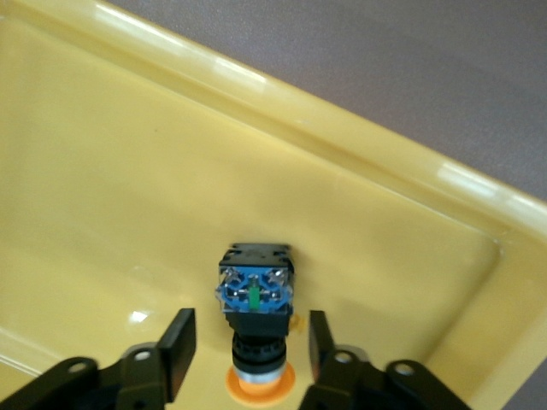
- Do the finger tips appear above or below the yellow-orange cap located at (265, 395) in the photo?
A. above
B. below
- A
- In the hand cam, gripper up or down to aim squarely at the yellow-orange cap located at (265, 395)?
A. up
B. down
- B
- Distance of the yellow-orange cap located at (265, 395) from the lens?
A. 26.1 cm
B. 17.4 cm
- B
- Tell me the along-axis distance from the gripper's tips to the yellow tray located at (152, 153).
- 1.8 cm
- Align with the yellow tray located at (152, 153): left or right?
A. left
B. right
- A
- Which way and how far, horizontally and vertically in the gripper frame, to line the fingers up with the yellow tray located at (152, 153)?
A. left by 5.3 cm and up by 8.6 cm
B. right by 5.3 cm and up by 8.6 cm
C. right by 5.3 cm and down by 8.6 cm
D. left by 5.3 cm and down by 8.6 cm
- A
